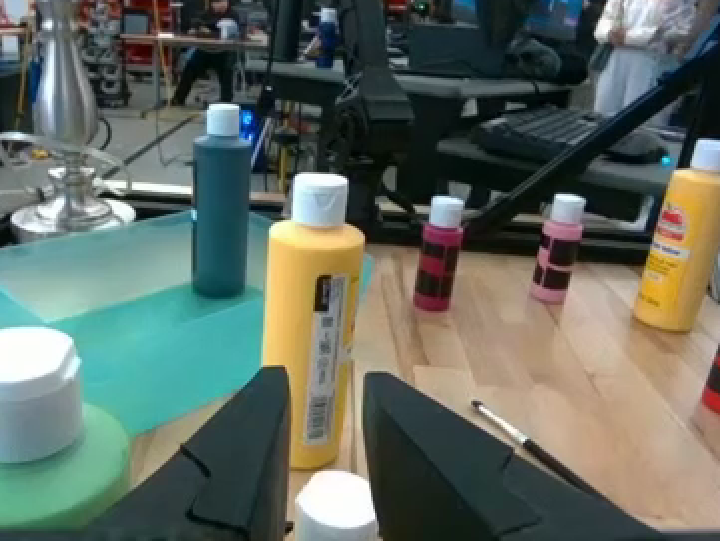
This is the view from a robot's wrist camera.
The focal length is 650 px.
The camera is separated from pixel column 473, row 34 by one hundred eighteen centimetres.
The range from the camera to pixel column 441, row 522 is seven centimetres.
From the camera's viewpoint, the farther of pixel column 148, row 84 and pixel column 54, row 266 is pixel column 148, row 84.
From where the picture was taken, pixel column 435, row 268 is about fifty-eight centimetres away.
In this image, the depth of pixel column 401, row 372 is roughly forty-nine centimetres.
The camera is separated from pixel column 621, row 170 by ninety-four centimetres.
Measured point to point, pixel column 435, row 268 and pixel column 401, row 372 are twelve centimetres apart.
